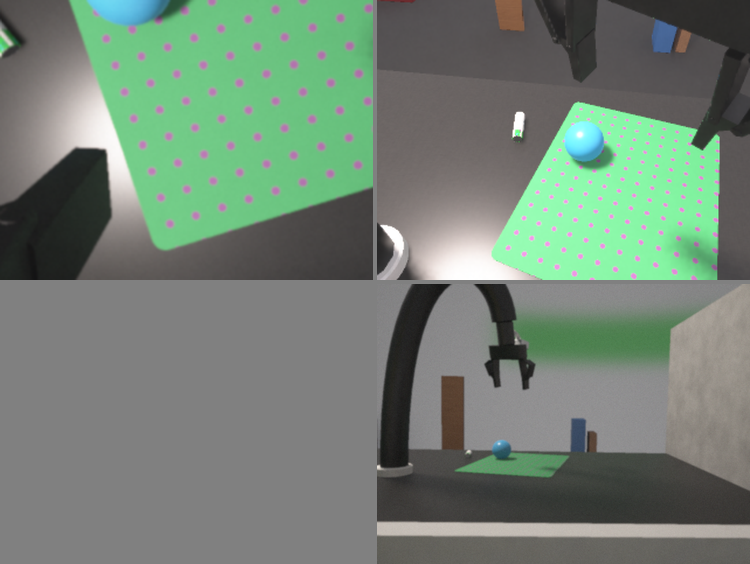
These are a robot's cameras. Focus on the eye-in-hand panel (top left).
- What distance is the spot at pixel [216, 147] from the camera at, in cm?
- 37.2 cm.
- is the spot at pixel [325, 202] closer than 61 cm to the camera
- Yes.
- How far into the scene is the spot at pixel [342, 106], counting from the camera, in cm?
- 34.4 cm.
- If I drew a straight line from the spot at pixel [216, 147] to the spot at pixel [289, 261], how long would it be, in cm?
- 11.6 cm.
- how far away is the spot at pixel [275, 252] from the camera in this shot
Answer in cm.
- 37.7 cm.
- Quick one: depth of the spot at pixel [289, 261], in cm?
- 37.6 cm.
